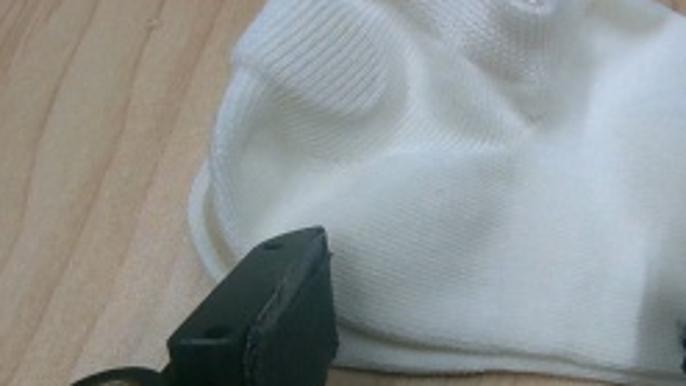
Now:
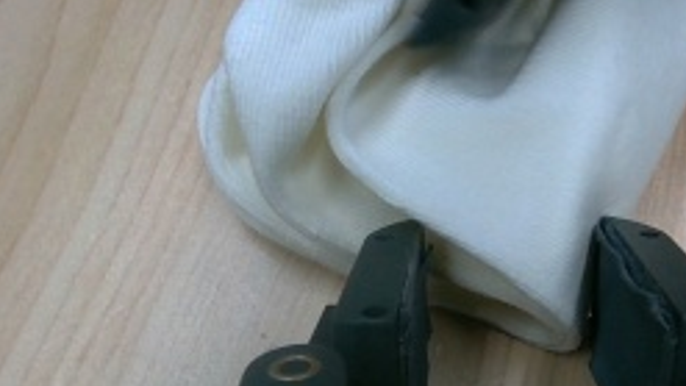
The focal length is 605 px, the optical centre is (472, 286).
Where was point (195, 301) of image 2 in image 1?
out of view
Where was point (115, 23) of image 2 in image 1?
[192, 83]
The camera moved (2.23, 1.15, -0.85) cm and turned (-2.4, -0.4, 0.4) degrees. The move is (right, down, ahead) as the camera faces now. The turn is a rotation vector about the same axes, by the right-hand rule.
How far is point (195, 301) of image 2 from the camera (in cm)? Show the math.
Match in image 1: out of view, so can't triangulate
Depth by eye ~ 11.3 cm
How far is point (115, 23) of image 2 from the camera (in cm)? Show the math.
Match in image 1: (192, 83)
Lens distortion: small
Corrected for the turn = (192, 83) rotated by (2.4, 0.4, -0.4) degrees = (191, 57)
Disparity in x = 191 - 115 = 76 px
Pixels from centre = 191 - 472 = -281 px
Depth = (focal length * move right - pixels from centre * move ahead) / disparity = (605 * 2.23 - (-281) * (-0.85)) / 76 = (1349.15 - 238.85) / 76 = 1110.3 / 76 = 14.6 cm
